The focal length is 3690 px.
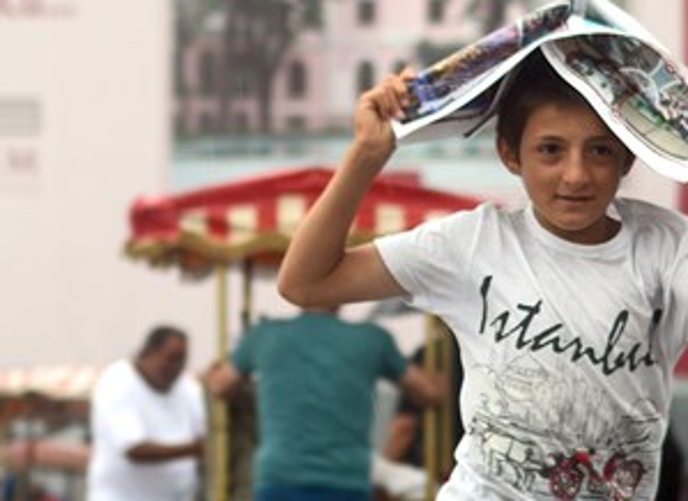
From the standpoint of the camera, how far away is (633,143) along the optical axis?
6.25 meters

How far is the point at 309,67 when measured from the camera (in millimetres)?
54780

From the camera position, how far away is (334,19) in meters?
54.4

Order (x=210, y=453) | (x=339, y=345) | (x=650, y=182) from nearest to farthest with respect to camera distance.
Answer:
1. (x=650, y=182)
2. (x=339, y=345)
3. (x=210, y=453)

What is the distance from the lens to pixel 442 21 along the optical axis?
178 feet

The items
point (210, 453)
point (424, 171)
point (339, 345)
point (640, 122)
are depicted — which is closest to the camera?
point (640, 122)

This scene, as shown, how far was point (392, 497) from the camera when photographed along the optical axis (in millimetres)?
13980

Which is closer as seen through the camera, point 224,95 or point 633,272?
point 633,272

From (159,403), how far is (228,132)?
38.6 metres

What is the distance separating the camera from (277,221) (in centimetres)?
1459

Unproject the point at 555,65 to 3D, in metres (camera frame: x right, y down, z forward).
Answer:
(0.37, -0.32, 6.39)

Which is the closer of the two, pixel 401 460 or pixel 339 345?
pixel 339 345

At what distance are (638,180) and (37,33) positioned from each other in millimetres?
48452

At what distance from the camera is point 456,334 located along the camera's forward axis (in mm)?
6669

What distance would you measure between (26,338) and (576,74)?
161 feet

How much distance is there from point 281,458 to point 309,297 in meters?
6.09

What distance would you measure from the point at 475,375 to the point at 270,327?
6.26 meters

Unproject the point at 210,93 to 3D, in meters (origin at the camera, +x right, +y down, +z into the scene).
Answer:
(-1.98, -2.34, 55.00)

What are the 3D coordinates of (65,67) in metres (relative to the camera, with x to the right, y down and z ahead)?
(-4.21, -2.76, 55.94)

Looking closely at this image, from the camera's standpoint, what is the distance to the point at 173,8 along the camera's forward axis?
55.0 m

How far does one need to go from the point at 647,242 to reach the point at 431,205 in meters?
7.88

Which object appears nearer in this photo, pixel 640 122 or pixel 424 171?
pixel 640 122

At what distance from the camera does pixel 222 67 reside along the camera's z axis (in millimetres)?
54948
